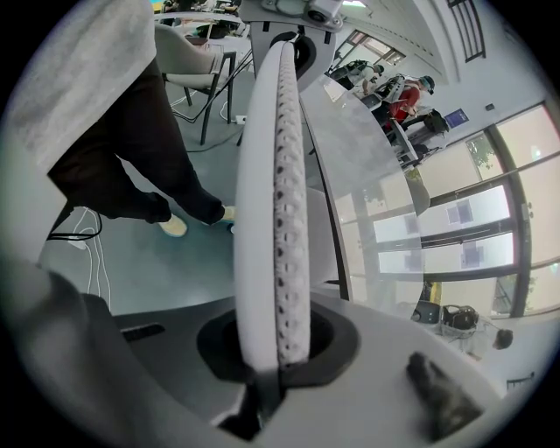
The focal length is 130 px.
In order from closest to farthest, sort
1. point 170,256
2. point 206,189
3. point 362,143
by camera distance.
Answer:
point 362,143
point 170,256
point 206,189

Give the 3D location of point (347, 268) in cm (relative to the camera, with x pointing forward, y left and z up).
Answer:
(21.6, -11.5, -7.6)

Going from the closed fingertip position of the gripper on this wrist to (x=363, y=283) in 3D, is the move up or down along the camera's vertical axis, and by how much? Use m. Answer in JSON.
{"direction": "down", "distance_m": 0.062}

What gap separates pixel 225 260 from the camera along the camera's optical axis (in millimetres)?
777

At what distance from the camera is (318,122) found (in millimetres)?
268

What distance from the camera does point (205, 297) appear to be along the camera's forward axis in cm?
68.2

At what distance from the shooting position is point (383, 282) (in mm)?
271

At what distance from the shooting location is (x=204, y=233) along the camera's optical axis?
0.757 m

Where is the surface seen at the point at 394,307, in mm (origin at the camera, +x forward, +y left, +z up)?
(289, -333, -246)

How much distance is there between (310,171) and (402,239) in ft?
3.623

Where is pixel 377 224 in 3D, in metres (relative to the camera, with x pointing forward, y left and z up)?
(0.296, -0.240, 0.003)

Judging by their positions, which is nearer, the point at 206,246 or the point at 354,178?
the point at 354,178

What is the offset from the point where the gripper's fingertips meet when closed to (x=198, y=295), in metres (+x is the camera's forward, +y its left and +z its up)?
(0.562, 0.507, -0.370)

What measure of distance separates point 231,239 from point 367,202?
76.8cm

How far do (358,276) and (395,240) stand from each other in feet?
0.824

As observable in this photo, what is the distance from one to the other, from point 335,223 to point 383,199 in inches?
10.18

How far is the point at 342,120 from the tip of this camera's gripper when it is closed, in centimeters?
50.8

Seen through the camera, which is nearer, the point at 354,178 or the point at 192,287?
the point at 354,178

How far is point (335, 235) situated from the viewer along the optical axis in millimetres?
253

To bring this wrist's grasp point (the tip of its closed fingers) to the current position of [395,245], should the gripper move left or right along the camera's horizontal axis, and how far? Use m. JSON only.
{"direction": "right", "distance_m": 0.353}

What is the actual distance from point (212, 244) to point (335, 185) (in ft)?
2.558

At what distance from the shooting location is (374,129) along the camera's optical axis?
525 mm

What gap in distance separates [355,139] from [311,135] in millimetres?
212

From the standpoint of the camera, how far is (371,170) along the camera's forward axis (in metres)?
0.348

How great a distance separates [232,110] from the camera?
984 millimetres

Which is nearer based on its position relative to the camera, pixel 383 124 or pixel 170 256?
pixel 170 256

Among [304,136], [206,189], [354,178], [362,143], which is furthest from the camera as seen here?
[304,136]
